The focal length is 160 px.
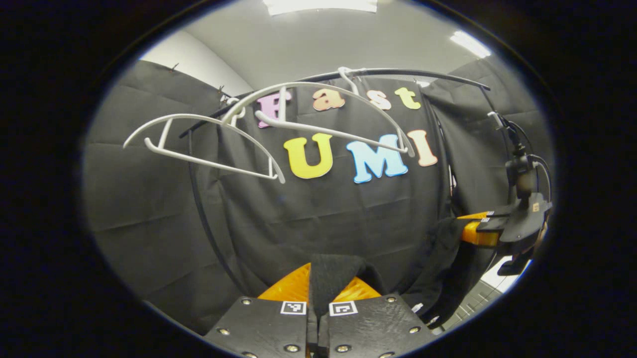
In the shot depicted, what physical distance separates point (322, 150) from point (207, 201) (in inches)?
32.14

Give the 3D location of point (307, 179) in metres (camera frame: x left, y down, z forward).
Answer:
(0.054, -0.012, 0.960)

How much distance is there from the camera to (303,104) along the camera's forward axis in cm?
104.4

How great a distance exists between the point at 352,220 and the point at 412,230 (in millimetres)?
380

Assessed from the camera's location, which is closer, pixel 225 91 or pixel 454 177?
pixel 454 177

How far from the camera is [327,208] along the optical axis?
3.001ft

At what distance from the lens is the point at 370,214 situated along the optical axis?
0.86 meters

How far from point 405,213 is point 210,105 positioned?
5.376 ft

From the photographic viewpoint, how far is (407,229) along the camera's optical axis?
0.79m

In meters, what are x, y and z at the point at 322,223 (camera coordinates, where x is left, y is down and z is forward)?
(-0.035, 0.277, 0.906)

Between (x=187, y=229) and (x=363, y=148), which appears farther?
(x=363, y=148)

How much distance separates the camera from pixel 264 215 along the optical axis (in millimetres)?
946

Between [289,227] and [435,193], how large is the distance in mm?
944

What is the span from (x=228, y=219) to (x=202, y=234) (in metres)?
0.24

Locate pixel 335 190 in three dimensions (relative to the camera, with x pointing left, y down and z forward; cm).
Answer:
(-10.7, 5.8, 92.3)

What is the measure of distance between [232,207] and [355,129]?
1.01m

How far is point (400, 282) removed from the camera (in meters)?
0.76

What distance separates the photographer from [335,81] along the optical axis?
1.07m

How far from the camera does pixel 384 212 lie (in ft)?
2.76

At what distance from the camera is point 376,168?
35.44 inches
